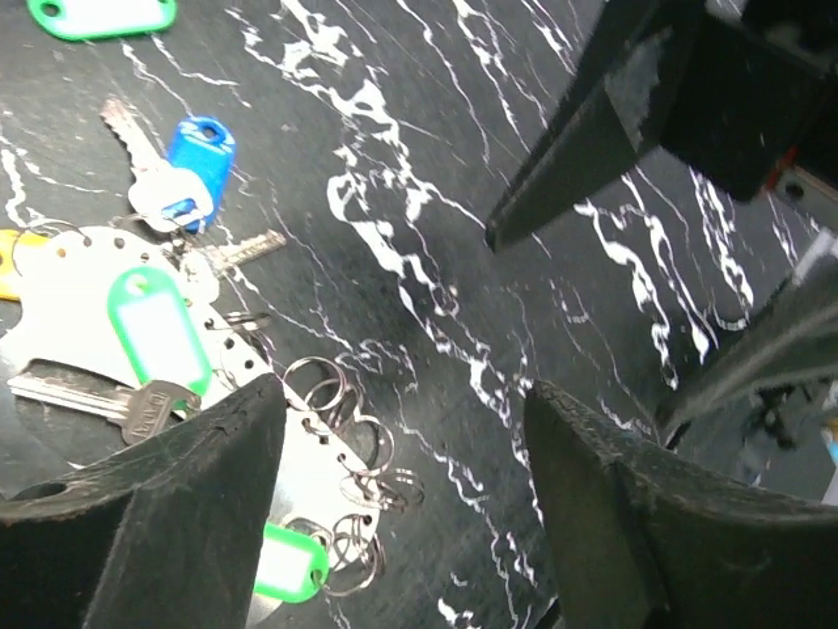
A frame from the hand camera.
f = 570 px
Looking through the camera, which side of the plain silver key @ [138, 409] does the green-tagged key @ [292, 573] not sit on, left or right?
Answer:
left
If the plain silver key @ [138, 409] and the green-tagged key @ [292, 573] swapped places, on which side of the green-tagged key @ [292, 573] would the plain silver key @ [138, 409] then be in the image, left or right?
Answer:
right
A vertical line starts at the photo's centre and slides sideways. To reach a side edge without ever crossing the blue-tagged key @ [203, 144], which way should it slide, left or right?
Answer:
right
